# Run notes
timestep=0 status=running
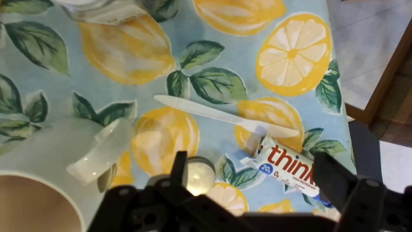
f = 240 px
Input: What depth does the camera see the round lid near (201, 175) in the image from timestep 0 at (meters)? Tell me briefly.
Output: 0.108 m from the camera.
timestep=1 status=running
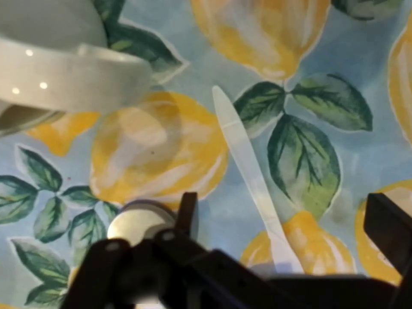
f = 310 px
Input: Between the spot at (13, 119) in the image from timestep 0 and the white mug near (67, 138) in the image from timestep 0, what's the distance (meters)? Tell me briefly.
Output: ~0.080 m
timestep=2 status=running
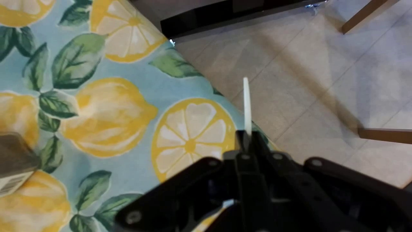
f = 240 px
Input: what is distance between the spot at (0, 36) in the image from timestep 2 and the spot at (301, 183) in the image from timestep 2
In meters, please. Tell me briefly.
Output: Somewhere around 0.276 m.
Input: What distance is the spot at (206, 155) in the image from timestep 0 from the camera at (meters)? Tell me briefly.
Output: Its depth is about 0.255 m.
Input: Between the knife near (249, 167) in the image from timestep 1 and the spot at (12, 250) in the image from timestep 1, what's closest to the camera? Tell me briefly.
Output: The knife near (249, 167) in the image from timestep 1 is closer to the camera.
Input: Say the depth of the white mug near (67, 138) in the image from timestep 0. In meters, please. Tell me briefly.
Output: Maybe 0.185 m.
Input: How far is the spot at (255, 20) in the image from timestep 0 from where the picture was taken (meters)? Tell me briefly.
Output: The spot at (255, 20) in the image from timestep 0 sits about 0.208 m away.
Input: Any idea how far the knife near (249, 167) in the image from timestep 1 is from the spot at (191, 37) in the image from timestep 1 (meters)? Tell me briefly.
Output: It's about 0.072 m.
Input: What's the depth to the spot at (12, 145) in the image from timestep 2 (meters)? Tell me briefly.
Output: I'd estimate 0.197 m.
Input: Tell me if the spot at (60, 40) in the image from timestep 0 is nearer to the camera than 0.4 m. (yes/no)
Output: Yes.
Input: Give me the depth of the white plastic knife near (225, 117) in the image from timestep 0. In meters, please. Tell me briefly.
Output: Its depth is about 0.240 m.
